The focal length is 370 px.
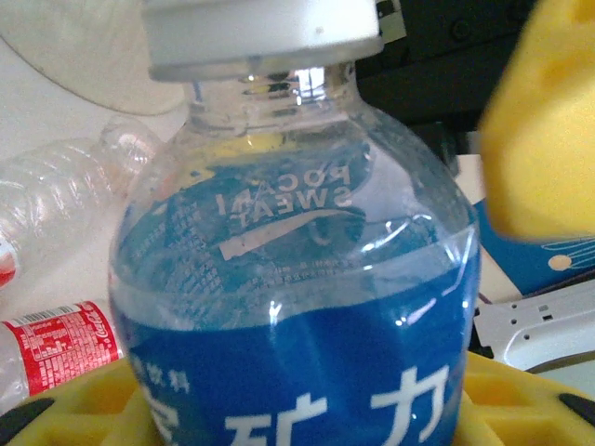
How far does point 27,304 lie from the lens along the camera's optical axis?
24.5 centimetres

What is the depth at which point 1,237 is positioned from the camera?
20.2 centimetres

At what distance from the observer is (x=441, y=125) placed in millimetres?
127

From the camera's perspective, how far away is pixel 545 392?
0.064m

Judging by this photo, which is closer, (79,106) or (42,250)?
(42,250)

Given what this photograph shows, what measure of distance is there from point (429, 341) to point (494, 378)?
3.6 centimetres

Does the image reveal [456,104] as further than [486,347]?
No

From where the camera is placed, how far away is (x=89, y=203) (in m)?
0.276

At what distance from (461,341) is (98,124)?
1.303 feet

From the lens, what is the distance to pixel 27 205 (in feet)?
0.727

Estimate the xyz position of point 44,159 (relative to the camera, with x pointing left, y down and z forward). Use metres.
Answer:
(0.173, -0.043, 0.246)

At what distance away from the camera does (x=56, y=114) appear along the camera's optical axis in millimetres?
333

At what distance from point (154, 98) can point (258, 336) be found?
1.397ft

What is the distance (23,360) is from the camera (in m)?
0.182

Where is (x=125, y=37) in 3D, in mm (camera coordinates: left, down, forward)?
(154, -165, 324)

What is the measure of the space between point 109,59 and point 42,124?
0.276 ft

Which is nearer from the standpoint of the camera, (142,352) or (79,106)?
(142,352)
